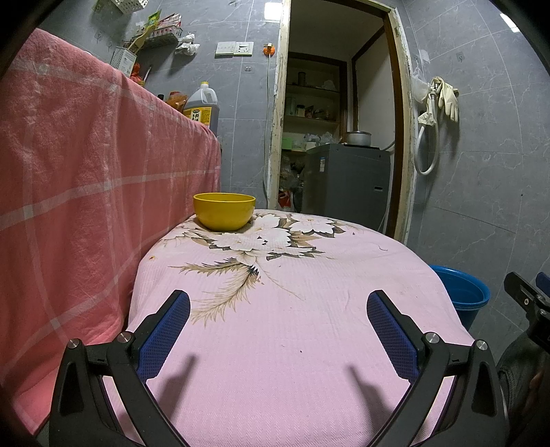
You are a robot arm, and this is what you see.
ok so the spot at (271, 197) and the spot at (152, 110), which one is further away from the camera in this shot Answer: the spot at (271, 197)
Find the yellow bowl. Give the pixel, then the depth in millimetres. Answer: (224, 210), 401 mm
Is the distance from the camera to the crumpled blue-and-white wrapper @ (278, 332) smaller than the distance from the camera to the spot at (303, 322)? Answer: no crumpled blue-and-white wrapper visible
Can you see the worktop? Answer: yes
